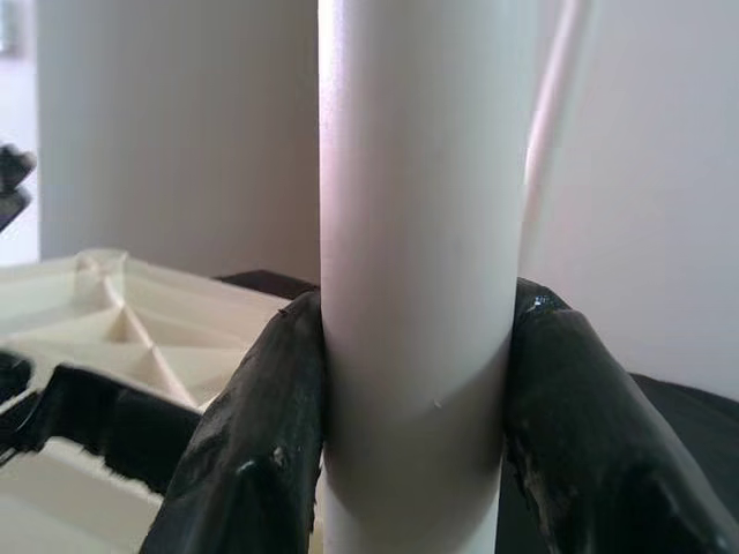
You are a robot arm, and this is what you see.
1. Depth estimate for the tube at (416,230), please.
6.6 centimeters
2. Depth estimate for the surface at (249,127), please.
81.7 centimeters
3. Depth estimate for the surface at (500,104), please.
6.5 centimeters
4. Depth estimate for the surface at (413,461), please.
7.3 centimeters
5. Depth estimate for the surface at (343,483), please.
8.0 centimeters
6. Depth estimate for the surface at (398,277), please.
6.7 centimeters
